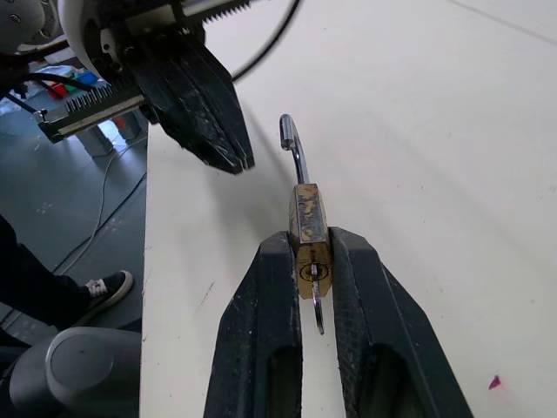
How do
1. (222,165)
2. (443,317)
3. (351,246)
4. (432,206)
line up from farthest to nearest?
(432,206) → (443,317) → (222,165) → (351,246)

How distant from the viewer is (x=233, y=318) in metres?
0.067

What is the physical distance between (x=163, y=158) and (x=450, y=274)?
0.795 ft

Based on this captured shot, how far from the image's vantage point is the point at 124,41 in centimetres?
13.5

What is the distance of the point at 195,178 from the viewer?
0.274 m

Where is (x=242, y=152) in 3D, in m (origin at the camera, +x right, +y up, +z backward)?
(-0.010, 0.018, -0.113)

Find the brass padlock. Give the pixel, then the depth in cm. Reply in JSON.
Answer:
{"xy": [309, 219], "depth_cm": 9.8}

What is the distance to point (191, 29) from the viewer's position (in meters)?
0.146

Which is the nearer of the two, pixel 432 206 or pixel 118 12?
pixel 118 12

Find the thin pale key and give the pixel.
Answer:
(315, 308)

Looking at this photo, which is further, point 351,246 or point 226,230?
point 226,230

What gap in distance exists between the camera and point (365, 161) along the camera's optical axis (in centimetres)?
24.1

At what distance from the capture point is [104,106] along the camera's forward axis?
14.6cm

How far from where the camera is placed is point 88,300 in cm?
100.0

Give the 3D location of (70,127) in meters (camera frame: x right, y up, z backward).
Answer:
(-0.085, 0.034, -0.142)

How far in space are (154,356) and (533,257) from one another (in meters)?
0.200

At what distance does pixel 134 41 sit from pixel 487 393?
20.3 centimetres

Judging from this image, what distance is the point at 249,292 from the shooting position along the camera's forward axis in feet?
0.239

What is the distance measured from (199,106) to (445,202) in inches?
6.10
